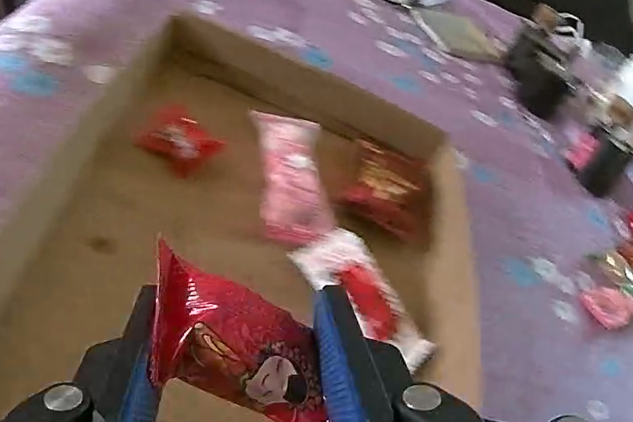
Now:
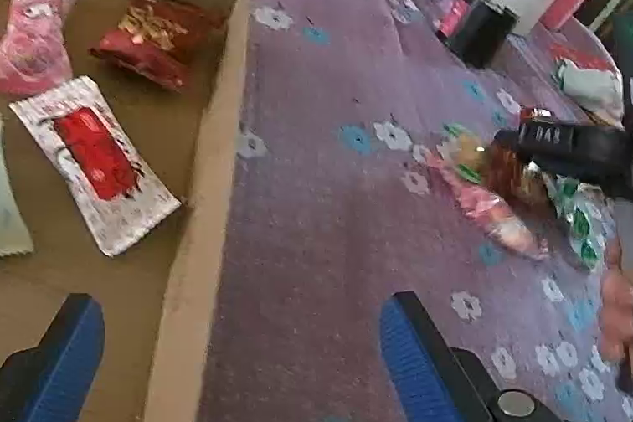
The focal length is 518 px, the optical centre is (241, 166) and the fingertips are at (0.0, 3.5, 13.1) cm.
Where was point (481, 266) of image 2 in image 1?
[606, 377]
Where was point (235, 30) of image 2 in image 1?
[448, 184]
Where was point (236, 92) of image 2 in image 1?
[465, 248]
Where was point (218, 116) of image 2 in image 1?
[448, 267]
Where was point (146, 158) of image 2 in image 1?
[406, 307]
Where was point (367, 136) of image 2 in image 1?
[529, 271]
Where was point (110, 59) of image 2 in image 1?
[356, 209]
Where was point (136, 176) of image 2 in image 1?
[400, 322]
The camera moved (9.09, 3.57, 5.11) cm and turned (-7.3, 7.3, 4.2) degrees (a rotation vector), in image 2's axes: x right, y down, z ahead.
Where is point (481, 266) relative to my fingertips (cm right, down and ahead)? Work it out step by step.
Same point in image 1: (606, 377)
Lens distortion: too large to triangulate
Estimated depth ≈ 26.9 cm
Right of the camera ≈ 13.7 cm
Down from the camera ≈ 5.7 cm
From the fingertips = (right, down, depth) - fingertips = (13.7, 5.7, 26.9) - (0.0, 3.5, 13.1) = (13.7, 2.2, 13.8) cm
If I closed now, would that point be between the fingertips? no
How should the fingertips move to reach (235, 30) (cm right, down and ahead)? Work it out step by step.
Same point in image 1: (448, 184)
Lens distortion: too large to triangulate
Estimated depth ≈ 26.7 cm
Right of the camera ≈ -0.3 cm
Down from the camera ≈ -7.2 cm
From the fingertips = (right, down, depth) - fingertips = (-0.3, -7.2, 26.7) - (0.0, 3.5, 13.1) = (-0.3, -10.7, 13.6) cm
If I closed now, would that point be between the fingertips? no
